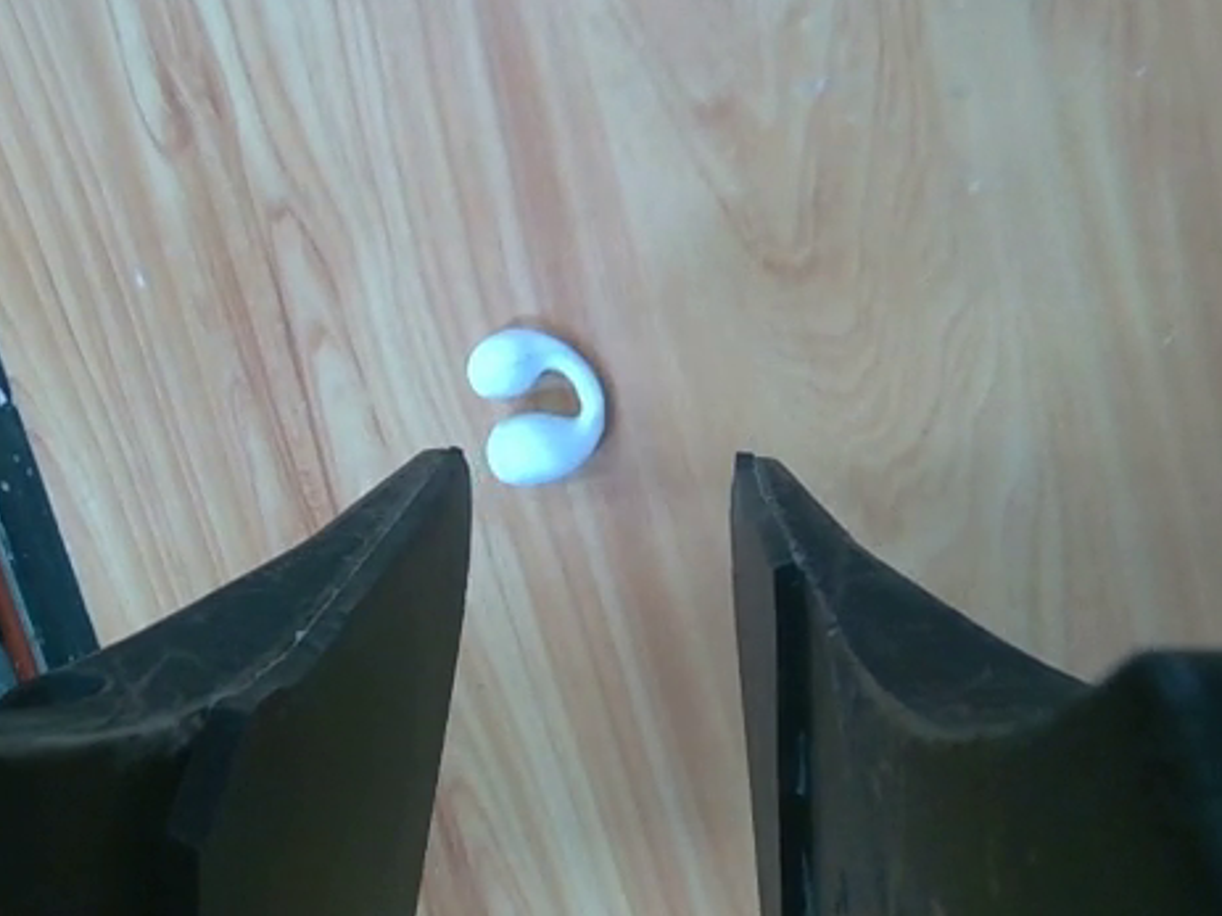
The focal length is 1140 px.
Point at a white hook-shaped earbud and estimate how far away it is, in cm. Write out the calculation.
Position in the image: (542, 447)
Edges: (522, 328), (556, 477)
Size in the image = √((556 - 522)² + (477 - 328)²) = 153 px
True size ≈ 2.7 cm
Depth = focal length · true size / size in the image = 1140 · 2.7 / 153 = 20.1 cm
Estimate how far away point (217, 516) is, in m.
0.233
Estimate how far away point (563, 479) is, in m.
0.214
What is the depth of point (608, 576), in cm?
21.5
